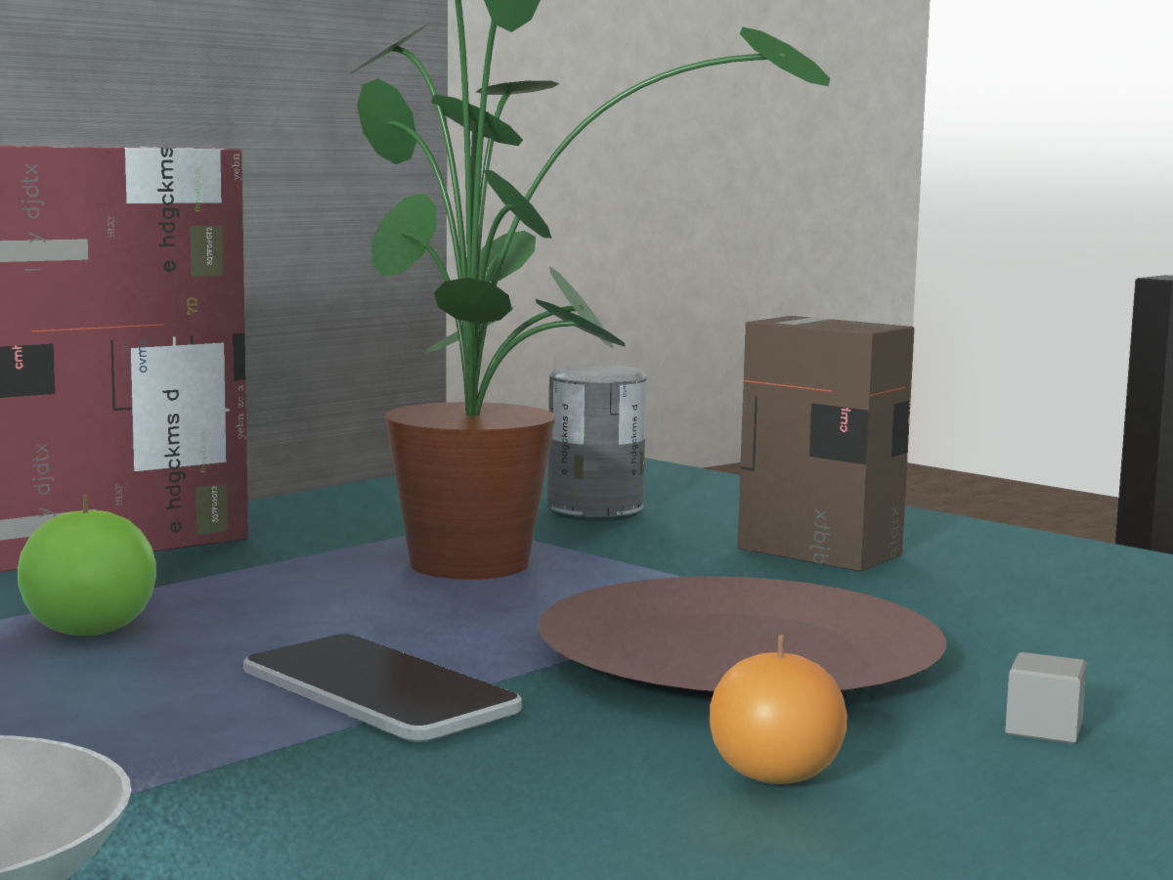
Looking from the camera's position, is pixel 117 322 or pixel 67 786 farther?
pixel 117 322

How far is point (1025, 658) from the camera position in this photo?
83.6 centimetres

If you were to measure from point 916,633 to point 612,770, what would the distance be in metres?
0.254

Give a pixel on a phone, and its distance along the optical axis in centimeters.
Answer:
(383, 686), 85.1 centimeters

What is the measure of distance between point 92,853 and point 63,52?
0.907 meters

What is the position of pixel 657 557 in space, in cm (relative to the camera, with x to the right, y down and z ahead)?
(4.9, 8.1, 116.0)

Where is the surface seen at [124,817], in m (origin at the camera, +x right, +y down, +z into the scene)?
(-0.193, 0.158, 0.704)

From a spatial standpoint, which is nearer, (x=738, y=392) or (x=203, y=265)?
(x=203, y=265)

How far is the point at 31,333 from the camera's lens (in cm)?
107.7

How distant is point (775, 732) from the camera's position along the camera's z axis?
0.727 metres

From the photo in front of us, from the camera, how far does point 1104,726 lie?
83.9cm

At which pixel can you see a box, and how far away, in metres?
[825, 440], 1.135 metres

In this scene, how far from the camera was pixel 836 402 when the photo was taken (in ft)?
3.697

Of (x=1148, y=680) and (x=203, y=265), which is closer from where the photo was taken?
(x=1148, y=680)

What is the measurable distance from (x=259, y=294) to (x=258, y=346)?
47 mm

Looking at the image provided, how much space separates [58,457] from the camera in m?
1.099

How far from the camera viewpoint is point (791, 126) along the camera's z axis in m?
5.809

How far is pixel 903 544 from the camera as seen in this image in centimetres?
121.4

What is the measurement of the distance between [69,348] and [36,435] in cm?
6.0
